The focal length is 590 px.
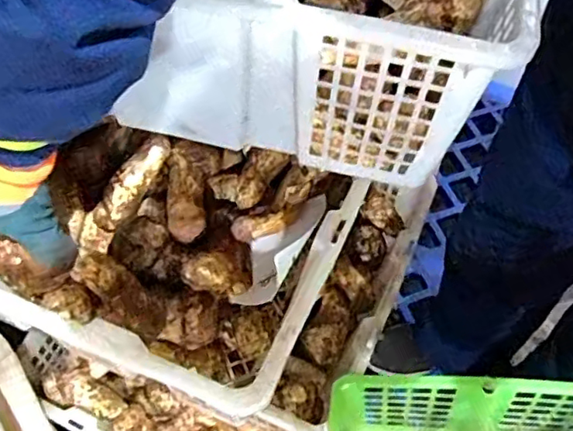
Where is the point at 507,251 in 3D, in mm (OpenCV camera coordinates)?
(241, 39, 641)

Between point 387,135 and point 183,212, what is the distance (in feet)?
0.665

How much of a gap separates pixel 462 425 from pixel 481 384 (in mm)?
80

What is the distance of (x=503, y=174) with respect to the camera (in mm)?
619

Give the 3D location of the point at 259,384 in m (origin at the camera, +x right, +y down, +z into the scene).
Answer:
(-0.017, 0.109, 0.380)

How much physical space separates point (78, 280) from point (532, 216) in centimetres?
45.2

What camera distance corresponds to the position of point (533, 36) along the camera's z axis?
333 mm

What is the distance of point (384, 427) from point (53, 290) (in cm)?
29.5

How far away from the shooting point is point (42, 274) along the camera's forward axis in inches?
17.94

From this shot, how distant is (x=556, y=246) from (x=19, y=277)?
20.06 inches

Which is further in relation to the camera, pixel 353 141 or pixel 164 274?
pixel 164 274

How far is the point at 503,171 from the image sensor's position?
2.027 ft

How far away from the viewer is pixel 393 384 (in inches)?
16.08

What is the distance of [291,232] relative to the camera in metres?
0.539

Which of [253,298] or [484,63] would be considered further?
[253,298]

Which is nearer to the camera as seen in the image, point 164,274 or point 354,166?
point 354,166

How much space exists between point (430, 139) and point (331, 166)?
9.1 cm

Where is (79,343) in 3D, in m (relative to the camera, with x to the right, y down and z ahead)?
(-0.140, 0.086, 0.396)

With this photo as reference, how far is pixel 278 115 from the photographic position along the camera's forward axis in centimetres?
44.3

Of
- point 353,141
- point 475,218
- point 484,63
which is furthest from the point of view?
point 475,218

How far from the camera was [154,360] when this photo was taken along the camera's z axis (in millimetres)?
395

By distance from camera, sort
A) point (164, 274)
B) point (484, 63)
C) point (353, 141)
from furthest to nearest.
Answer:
1. point (164, 274)
2. point (353, 141)
3. point (484, 63)

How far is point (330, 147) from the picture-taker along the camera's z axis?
460 mm
